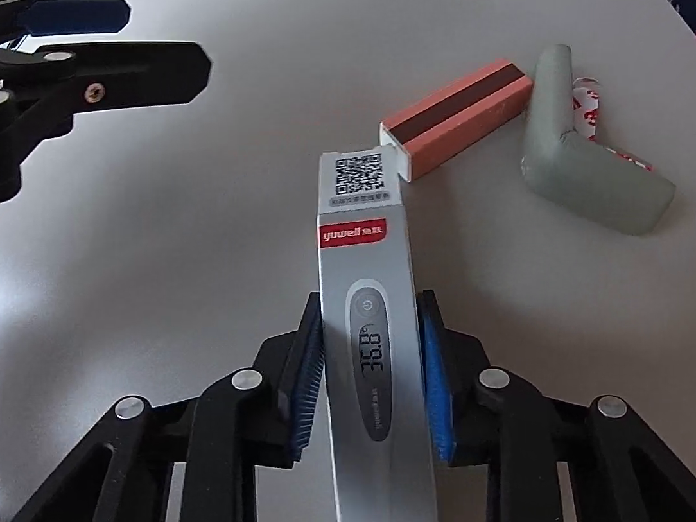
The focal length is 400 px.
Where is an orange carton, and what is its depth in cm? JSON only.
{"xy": [454, 115], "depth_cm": 14.2}
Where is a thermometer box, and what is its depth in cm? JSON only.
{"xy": [372, 353], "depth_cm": 10.1}
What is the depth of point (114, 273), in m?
0.131
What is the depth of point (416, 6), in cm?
18.5
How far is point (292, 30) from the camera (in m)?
0.178
